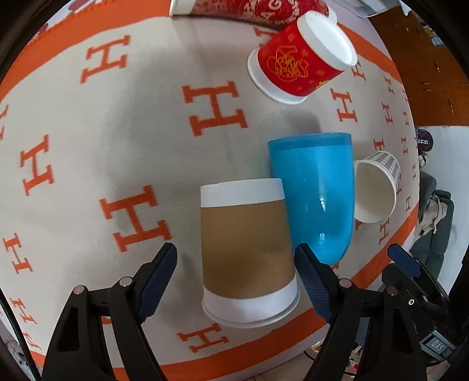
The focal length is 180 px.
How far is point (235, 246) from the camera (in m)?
0.093
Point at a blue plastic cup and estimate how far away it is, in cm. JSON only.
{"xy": [313, 166], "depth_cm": 11.5}
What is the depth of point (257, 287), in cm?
9.0
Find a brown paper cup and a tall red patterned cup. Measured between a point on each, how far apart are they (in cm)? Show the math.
Brown paper cup: at (248, 265), depth ≈ 9.1 cm
Tall red patterned cup: at (272, 70), depth ≈ 13.5 cm
Gap across the image ≈ 15.8 cm
Depth gap = 13.5 - 9.1 = 4.4 cm
Distance = √(gap across the image² + depth gap²) = √(15.8² + 4.4²) = 16.4 cm
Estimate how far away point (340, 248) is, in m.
0.126
